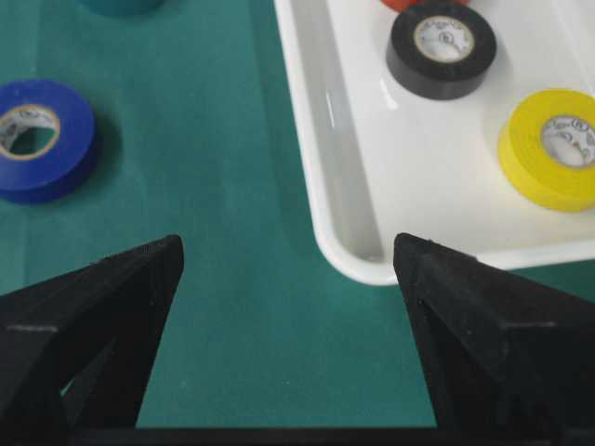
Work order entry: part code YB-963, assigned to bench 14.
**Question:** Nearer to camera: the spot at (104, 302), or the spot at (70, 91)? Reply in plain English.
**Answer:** Closer: the spot at (104, 302)

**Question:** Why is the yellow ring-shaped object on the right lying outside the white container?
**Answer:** It isn't; it's inside the container.

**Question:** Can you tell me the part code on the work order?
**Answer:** The part code on the work order is YB-963.

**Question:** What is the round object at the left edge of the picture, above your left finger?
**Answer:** a roll of blue tape

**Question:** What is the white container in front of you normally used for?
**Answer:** holding or sorting small items

